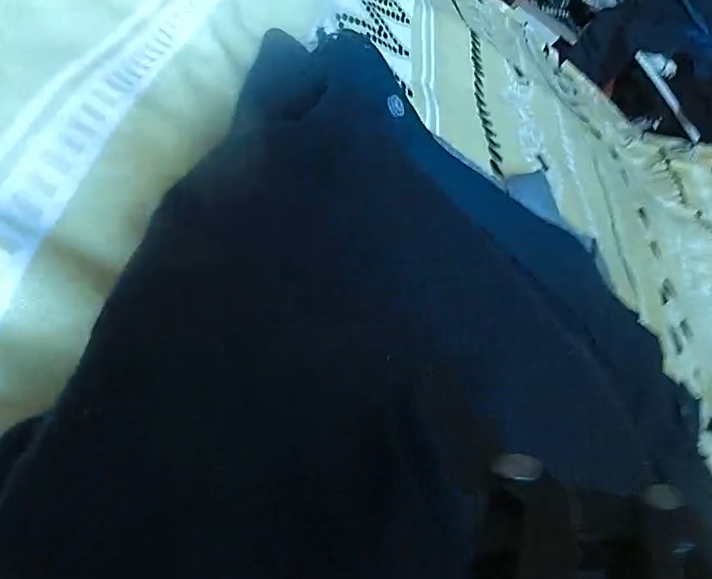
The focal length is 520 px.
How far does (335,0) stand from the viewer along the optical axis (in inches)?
13.35

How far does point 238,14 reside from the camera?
0.24 metres

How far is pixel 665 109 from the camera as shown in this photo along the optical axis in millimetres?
1246

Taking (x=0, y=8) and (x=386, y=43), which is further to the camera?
(x=386, y=43)

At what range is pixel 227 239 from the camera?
0.14 m

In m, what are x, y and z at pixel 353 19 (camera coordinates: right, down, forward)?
(0.003, -0.196, 0.341)

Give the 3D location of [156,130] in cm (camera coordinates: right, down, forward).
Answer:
(-6.7, -5.4, 15.9)

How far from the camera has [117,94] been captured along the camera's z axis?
0.15m

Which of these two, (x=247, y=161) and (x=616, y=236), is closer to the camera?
(x=247, y=161)

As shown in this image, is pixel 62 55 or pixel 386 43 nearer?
pixel 62 55

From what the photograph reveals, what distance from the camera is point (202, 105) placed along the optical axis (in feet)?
0.60

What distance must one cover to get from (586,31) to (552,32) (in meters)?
0.11

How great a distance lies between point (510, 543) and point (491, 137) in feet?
1.27

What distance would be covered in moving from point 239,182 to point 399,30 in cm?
31.4

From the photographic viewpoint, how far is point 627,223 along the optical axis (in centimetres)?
61.5

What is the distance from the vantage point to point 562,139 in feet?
1.97

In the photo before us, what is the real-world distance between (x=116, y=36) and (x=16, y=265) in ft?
0.38
